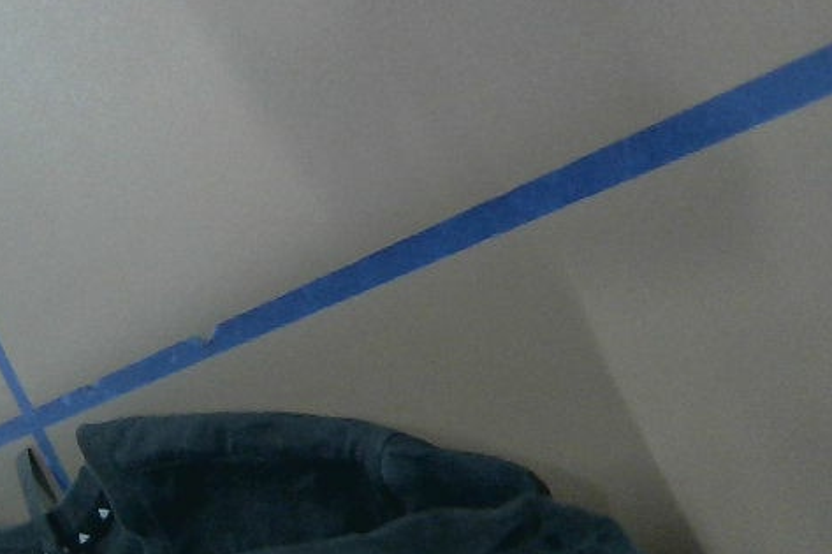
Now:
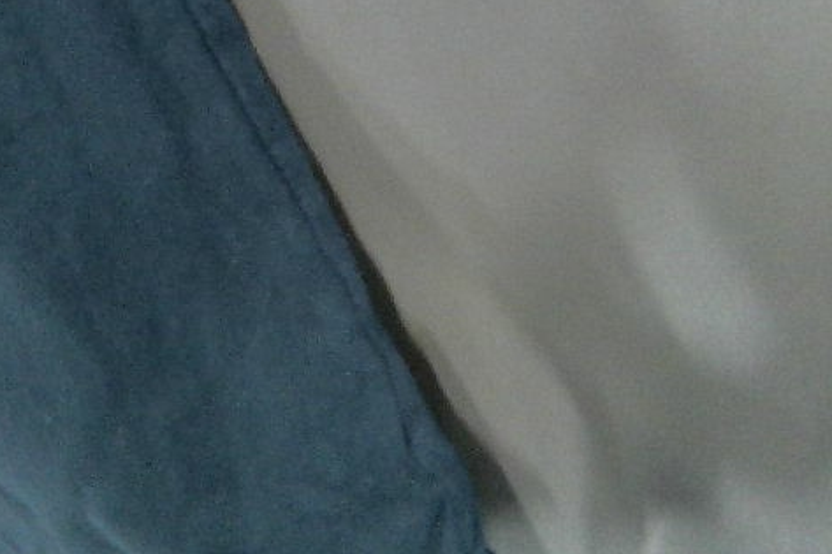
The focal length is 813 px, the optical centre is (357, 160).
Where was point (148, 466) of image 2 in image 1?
out of view
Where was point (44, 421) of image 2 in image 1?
out of view
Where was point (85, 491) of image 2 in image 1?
out of view
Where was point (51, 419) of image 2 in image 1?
out of view
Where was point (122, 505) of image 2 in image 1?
out of view
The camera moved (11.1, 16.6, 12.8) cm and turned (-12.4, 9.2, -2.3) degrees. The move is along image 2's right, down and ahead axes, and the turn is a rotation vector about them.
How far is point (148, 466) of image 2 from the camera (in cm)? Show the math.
Same point in image 1: out of view, so can't triangulate
Depth ≈ 16.3 cm
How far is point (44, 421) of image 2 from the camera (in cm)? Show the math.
Same point in image 1: out of view, so can't triangulate
Depth ≈ 16.7 cm
